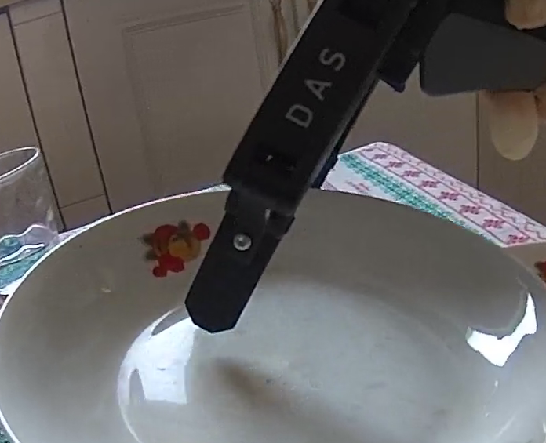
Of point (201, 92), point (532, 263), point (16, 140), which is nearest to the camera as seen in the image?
point (532, 263)

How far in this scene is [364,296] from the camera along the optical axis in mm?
204

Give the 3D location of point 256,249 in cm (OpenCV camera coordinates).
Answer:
(-0.5, 0.8, 16.5)

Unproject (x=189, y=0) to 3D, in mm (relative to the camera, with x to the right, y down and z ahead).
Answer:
(-139, -375, 926)

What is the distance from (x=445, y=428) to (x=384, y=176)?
1.197 feet

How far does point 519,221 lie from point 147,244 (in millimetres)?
292

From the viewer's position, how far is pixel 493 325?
171 mm

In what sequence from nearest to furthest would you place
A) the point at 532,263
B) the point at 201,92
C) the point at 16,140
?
the point at 532,263
the point at 16,140
the point at 201,92

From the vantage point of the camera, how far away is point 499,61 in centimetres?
17.9

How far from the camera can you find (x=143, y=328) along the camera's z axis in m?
0.195

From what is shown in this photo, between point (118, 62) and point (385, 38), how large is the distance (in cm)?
86.7

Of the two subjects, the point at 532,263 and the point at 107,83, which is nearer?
the point at 532,263

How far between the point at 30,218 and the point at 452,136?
96.2 cm

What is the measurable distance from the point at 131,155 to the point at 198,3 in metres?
0.283

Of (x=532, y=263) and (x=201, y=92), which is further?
(x=201, y=92)

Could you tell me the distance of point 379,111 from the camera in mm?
1097

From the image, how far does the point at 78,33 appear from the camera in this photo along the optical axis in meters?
0.884

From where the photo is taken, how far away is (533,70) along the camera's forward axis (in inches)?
6.97

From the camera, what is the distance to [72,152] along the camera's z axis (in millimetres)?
948

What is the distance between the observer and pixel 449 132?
1.165m

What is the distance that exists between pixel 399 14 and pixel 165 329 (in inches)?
4.93

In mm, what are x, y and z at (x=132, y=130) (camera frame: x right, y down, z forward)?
(-237, -160, 972)
